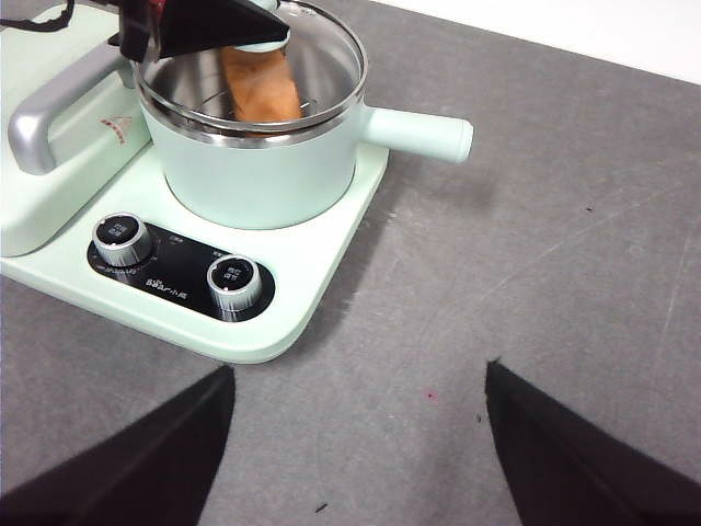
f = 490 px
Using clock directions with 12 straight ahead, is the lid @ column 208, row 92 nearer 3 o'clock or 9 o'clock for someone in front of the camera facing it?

3 o'clock.

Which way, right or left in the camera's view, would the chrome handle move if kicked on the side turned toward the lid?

Left.

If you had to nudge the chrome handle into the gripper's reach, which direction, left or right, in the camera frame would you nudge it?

Right.

